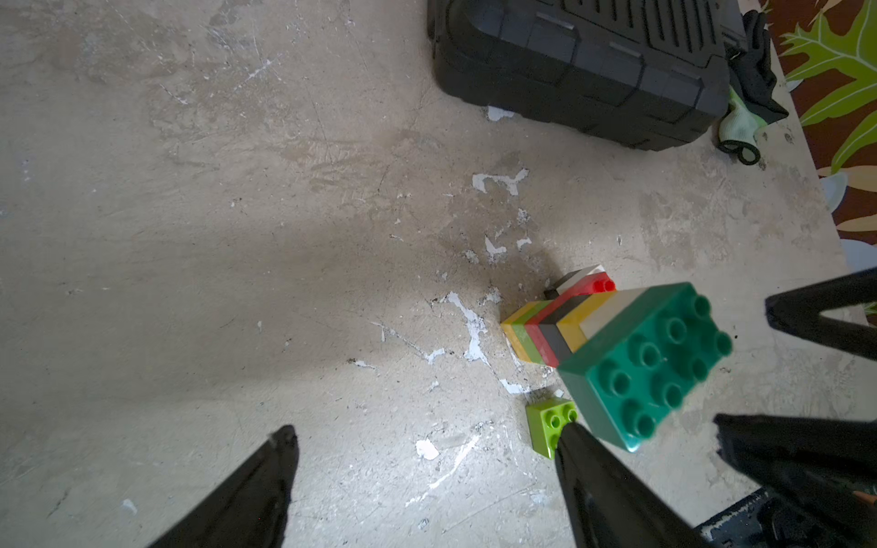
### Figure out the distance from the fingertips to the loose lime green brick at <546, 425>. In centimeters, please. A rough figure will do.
16

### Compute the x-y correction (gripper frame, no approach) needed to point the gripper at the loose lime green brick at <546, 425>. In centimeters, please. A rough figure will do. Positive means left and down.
(-8, 11)

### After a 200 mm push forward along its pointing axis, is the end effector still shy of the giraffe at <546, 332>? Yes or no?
no

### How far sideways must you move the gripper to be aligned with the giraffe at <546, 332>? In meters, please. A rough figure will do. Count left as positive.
-0.07

